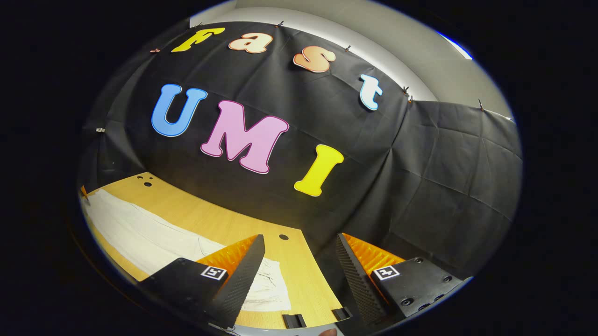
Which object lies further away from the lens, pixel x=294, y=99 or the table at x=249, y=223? table at x=249, y=223
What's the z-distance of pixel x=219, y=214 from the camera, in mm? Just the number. 656
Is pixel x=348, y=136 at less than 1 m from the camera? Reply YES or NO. YES
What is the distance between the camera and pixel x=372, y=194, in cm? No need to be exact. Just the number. 80
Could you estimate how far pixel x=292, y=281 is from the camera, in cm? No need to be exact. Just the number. 38
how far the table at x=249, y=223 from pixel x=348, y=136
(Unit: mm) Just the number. 711
